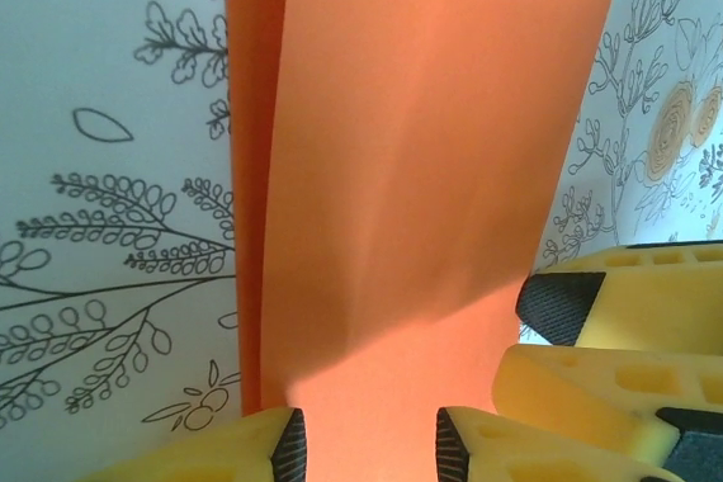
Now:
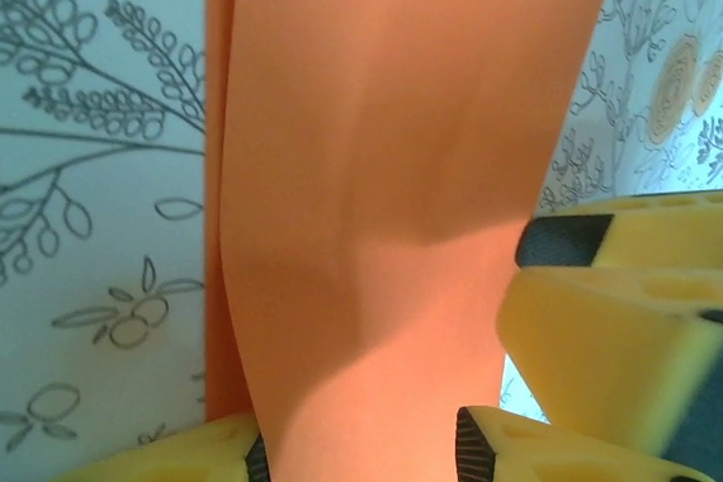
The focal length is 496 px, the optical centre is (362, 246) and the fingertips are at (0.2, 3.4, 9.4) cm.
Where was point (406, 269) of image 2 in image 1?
[417, 346]
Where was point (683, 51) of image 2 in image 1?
[677, 96]
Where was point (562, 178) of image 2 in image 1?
[564, 229]
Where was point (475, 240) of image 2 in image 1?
[477, 305]
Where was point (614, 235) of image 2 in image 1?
[606, 294]
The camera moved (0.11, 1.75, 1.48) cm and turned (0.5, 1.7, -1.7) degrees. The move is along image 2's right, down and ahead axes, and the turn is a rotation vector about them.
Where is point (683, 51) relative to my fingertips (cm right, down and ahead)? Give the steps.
In image 1: (677, 96)
Lens distortion: small
Corrected for the turn = (677, 96) rotated by (-0.5, -1.7, 1.7) degrees = (660, 112)
Disparity in y = 112 - 51 = 61 px
Pixels from centre = 112 - 246 = -134 px
Depth = (focal length · move down - pixels from centre · move ahead) / disparity = (496 · 1.75 - (-134) · 1.48) / 61 = (868 - (-198.32)) / 61 = 1066.32 / 61 = 17.5 cm
Right of the camera ≈ 11.5 cm
Down from the camera ≈ -7.0 cm
From the fingertips = (right, down, depth) - fingertips = (11.5, -7.0, 17.5) - (0.2, 3.4, 9.4) = (11.3, -10.4, 8.1) cm
If I closed now, would that point be between the fingertips? no
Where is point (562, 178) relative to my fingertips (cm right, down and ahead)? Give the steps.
In image 1: (564, 229)
Lens distortion: small
Corrected for the turn = (564, 229) rotated by (-0.5, -1.7, 1.7) degrees = (547, 239)
Disparity in y = 239 - 178 = 61 px
Pixels from centre = 239 - 246 = -7 px
Depth = (focal length · move down - pixels from centre · move ahead) / disparity = (496 · 1.75 - (-7) · 1.48) / 61 = (868 - (-10.36)) / 61 = 878.36 / 61 = 14.4 cm
Right of the camera = (x - centre x) · depth / focal length = (562 - 362) · 14.4 / 496 = 5.8 cm
Down from the camera = (y - centre y) · depth / focal length = (178 - 246) · 14.4 / 496 = -2.0 cm
From the fingertips = (right, down, depth) - fingertips = (5.8, -2.0, 14.4) - (0.2, 3.4, 9.4) = (5.6, -5.4, 5.0) cm
If I closed now, would that point be between the fingertips? no
